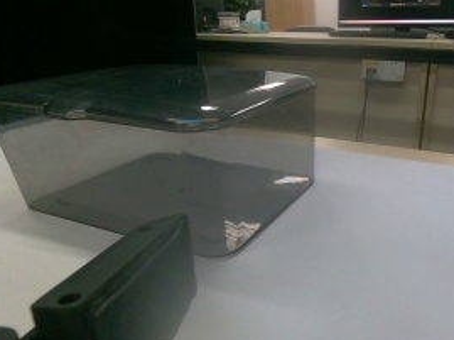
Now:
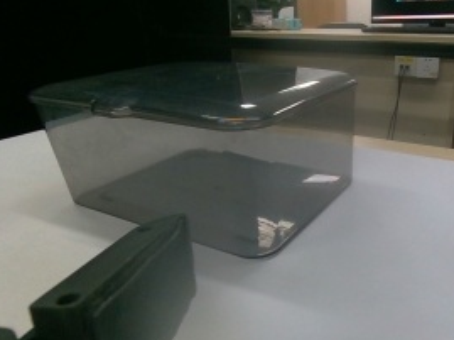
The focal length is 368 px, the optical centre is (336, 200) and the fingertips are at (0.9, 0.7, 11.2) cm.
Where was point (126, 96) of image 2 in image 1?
[81, 98]
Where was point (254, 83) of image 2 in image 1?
[214, 86]
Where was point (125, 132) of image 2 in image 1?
[81, 136]
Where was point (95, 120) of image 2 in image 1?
[49, 124]
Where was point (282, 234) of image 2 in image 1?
[247, 234]
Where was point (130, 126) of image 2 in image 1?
[86, 129]
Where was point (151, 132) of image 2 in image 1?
[107, 135]
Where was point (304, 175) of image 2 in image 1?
[266, 176]
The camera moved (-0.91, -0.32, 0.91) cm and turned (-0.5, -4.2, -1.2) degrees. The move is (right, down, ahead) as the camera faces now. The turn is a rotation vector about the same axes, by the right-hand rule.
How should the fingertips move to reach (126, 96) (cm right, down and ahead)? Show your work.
Same point in image 1: (81, 98)
Lens distortion: small
Corrected for the turn = (81, 98) rotated by (0.5, 4.2, 1.2) degrees = (121, 94)
Parallax in x = 121 - 126 = -5 px, too small to triangulate
Depth by eye ≈ 25.6 cm
Right of the camera ≈ -14.8 cm
Down from the camera ≈ -7.3 cm
Offset = (right, down, depth) - fingertips = (-14.8, -7.3, 25.6) - (0.9, 0.7, 11.2) = (-15.7, -8.0, 14.4) cm
Would the fingertips close on that exact spot? no
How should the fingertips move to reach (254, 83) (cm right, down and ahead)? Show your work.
Same point in image 1: (214, 86)
Lens distortion: small
Corrected for the turn = (214, 86) rotated by (0.5, 4.2, 1.2) degrees = (245, 83)
Parallax in x = 245 - 254 = -9 px, too small to triangulate
Depth by eye ≈ 28.9 cm
Right of the camera = (x - centre x) × depth / focal length = (254 - 336) × 28.9 / 368 = -6.4 cm
Down from the camera = (y - centre y) × depth / focal length = (83 - 200) × 28.9 / 368 = -9.2 cm
Offset = (right, down, depth) - fingertips = (-6.4, -9.2, 28.9) - (0.9, 0.7, 11.2) = (-7.3, -9.9, 17.7) cm
Would the fingertips close on that exact spot? no
